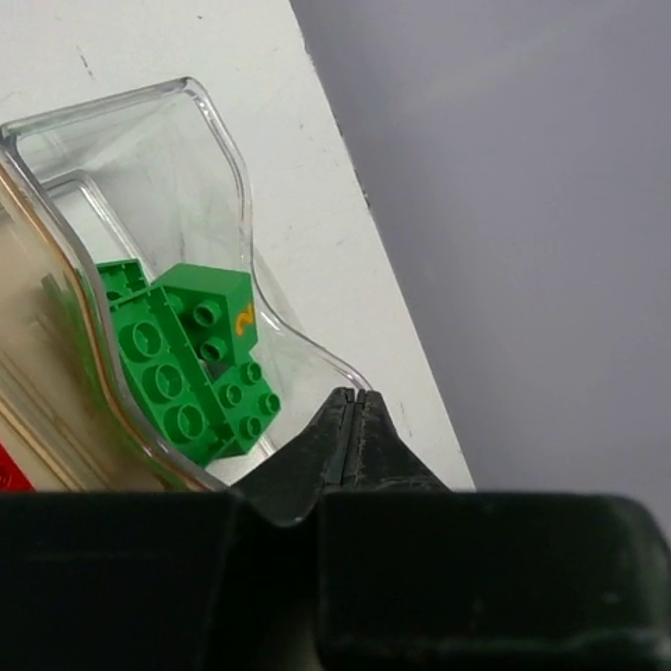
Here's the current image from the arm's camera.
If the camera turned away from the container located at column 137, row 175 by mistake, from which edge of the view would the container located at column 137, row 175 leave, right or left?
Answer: Left.
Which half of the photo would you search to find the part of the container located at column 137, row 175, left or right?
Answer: Left.
